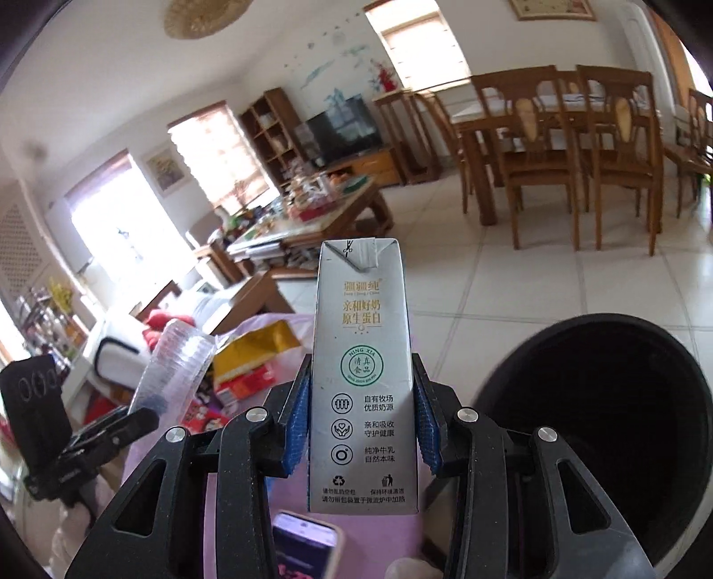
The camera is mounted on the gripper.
Is there a grey milk carton in view? Yes or no?
Answer: Yes
